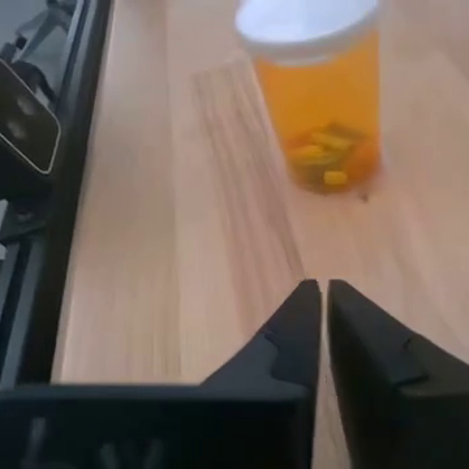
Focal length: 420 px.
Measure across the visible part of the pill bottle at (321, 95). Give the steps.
Real span ≈ 3.9 cm
Edge pixels: (264, 96), (377, 95)
Apparent span = sqrt((377 - 264)^2 + (96 - 95)^2) = 113 px
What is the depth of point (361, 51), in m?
0.130
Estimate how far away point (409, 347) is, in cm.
6.9
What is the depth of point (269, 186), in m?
0.180
